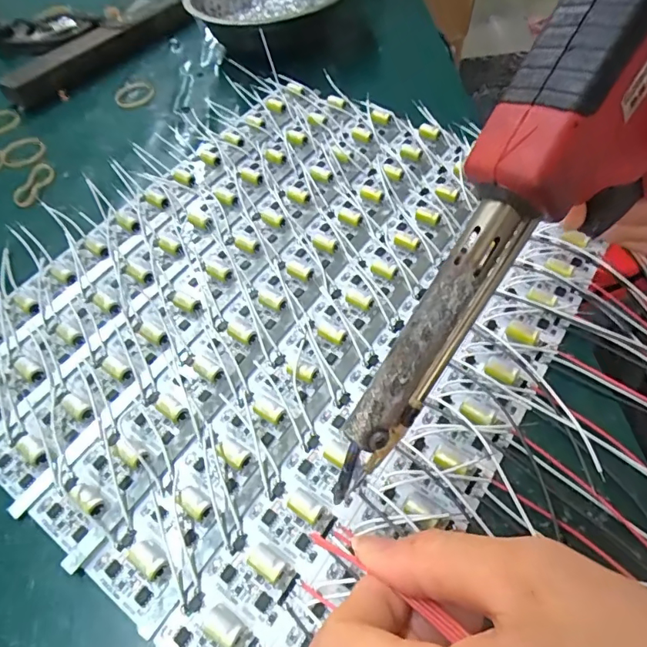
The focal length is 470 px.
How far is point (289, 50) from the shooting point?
38.9 centimetres

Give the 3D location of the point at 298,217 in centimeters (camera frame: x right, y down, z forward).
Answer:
(-1.4, -6.0, 26.9)

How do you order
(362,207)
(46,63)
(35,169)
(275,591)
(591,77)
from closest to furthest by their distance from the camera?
(591,77) → (275,591) → (362,207) → (35,169) → (46,63)

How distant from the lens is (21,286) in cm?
25.6

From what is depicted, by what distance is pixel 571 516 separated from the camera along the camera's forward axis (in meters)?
0.17

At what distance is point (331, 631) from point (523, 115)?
14.2 cm

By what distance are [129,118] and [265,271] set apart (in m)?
0.21

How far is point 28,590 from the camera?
0.17m

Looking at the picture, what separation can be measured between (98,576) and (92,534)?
14mm

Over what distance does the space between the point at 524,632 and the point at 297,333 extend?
14.7 centimetres

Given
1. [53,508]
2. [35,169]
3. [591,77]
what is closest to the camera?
[591,77]

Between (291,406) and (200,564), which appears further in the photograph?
(291,406)

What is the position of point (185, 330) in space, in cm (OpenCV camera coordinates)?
(-6.7, 0.3, 23.0)

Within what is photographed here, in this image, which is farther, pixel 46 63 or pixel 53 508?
pixel 46 63

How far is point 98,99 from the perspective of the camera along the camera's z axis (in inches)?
14.64

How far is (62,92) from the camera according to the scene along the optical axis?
0.38 meters

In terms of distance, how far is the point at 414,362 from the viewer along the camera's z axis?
5.64 inches

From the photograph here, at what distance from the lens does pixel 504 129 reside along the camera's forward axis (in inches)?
5.22

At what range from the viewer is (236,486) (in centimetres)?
18.4

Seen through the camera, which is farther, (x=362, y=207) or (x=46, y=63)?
(x=46, y=63)

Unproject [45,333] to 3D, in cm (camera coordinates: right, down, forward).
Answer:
(-13.8, 0.5, 23.6)

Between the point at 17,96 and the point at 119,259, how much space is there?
0.729ft

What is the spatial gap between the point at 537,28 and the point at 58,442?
6.095ft
